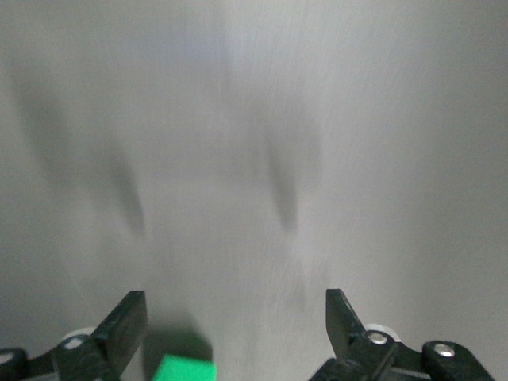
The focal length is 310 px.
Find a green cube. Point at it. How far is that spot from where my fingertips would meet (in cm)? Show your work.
Where the fingertips would meet: at (237, 310), depth ≈ 16.4 cm
Green cube: at (175, 368), depth ≈ 19.2 cm
Forward = object depth − fingertip depth = 19.2 − 16.4 = 2.8 cm
Right of the fingertips ≈ -4.0 cm
Down from the fingertips ≈ 4.8 cm
Straight-line distance = √(forward² + right² + down²) = √(2.8² + (-4.0)² + 4.8²) = 6.8 cm
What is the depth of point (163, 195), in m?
0.18
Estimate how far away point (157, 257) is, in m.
0.19
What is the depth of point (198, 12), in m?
0.16
